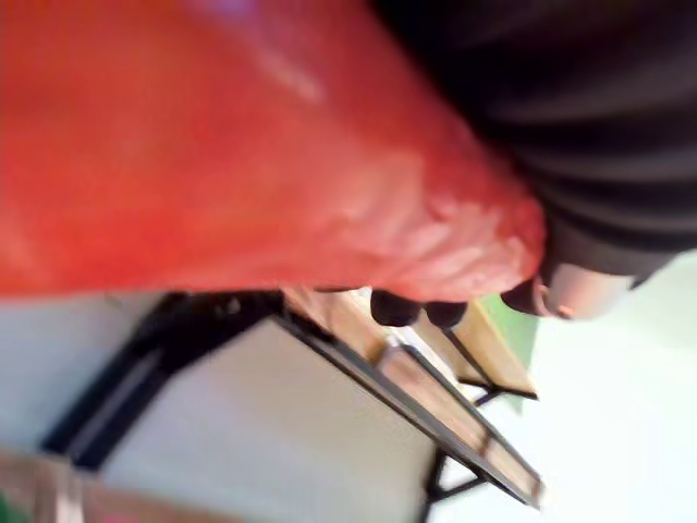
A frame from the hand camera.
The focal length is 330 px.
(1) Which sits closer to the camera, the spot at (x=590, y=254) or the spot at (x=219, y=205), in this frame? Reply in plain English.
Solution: Comparing the spot at (x=590, y=254) with the spot at (x=219, y=205), the nearer to the camera is the spot at (x=219, y=205).
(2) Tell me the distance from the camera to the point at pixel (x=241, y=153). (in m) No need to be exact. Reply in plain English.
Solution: The distance from the camera to the point at pixel (x=241, y=153) is 0.06m.
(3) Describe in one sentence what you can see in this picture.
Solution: A large, glossy red object fills the upper left very close to the camera next to a black ribbed part, with black metal frames and wooden boards against a pale background behind them.
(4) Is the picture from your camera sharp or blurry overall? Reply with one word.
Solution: Blurry
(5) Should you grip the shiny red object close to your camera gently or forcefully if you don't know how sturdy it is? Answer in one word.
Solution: Gently
